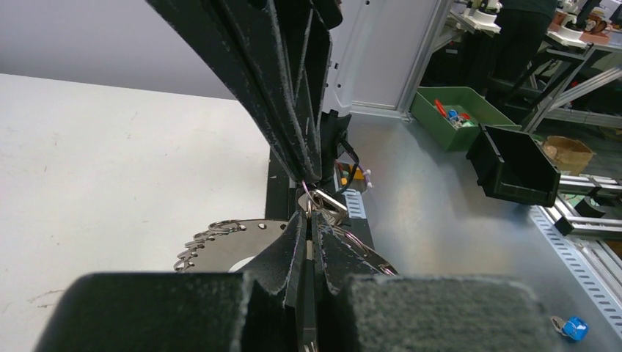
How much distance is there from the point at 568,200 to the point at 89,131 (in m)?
0.948

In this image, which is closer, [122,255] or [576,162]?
[122,255]

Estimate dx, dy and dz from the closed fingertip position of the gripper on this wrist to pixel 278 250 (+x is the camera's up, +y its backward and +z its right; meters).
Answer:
(-0.003, 0.054, -0.009)

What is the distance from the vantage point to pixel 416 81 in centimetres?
76.9

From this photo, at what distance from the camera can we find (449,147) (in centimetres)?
70.4

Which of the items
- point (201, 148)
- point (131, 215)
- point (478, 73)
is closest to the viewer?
point (131, 215)

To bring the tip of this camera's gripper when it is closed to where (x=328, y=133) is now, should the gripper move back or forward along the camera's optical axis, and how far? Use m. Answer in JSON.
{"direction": "forward", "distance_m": 0.342}

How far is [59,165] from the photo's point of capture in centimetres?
49.1

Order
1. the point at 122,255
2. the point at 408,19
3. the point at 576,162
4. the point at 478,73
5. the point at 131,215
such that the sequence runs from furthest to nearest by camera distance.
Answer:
1. the point at 576,162
2. the point at 478,73
3. the point at 408,19
4. the point at 131,215
5. the point at 122,255

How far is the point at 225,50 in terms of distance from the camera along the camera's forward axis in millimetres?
113

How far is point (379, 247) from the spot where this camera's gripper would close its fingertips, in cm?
35.8

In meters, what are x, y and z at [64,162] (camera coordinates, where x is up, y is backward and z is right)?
(0.027, -0.496, -0.396)

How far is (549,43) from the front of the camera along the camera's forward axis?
1.752 m

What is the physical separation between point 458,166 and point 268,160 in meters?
0.402

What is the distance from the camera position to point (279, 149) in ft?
0.451

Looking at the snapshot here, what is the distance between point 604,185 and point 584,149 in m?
1.876

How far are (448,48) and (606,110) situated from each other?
5.604 feet

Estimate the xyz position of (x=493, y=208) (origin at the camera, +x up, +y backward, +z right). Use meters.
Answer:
(-0.055, -0.596, 0.336)

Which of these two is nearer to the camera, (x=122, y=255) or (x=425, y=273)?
(x=122, y=255)

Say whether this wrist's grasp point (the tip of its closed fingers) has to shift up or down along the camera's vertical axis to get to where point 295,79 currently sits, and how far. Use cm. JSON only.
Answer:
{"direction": "up", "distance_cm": 6.1}

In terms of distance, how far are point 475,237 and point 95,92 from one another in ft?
2.595

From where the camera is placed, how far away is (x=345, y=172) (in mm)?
595

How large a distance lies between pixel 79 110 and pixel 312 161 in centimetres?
65.4

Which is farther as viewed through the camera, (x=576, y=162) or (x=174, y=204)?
(x=576, y=162)

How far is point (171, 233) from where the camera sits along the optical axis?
43.4cm

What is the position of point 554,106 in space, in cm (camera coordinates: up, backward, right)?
(54.6, -236.7, 180.3)

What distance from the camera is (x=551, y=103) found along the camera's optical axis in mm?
2329
